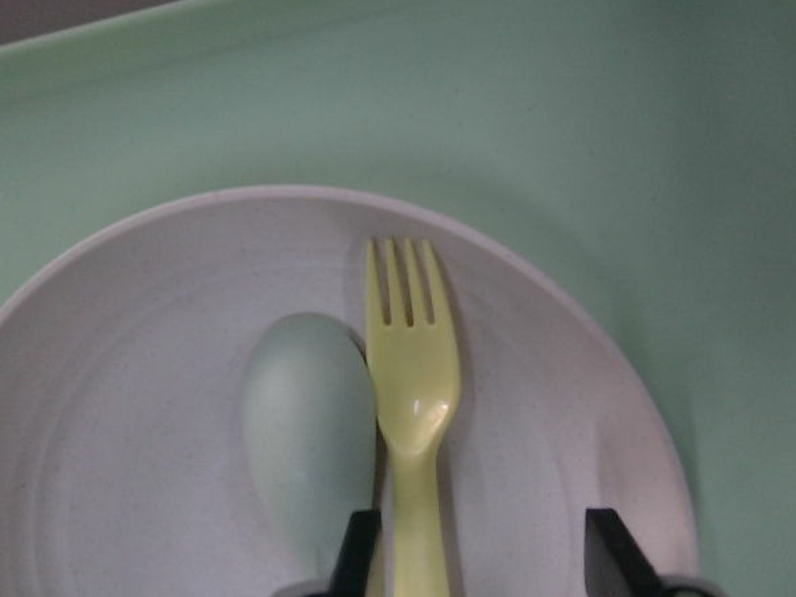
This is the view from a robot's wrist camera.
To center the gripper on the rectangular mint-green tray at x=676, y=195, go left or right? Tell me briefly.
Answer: Right.
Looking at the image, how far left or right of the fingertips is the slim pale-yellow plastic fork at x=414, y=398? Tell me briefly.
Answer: Estimate: 0.7 in to the left.
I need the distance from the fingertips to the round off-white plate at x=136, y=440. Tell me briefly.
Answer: 3.9 in, roughly.
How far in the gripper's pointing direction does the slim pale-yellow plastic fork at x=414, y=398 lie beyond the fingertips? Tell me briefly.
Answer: 0.3 in from the fingertips.
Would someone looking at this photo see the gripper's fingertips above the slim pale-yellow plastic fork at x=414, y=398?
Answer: No.
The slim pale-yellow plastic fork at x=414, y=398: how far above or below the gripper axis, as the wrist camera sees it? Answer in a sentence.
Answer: Go 1.4 in up.
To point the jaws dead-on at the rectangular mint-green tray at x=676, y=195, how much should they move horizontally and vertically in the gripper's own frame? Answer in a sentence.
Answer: You'd move 2.1 in to the right and 3.5 in up.
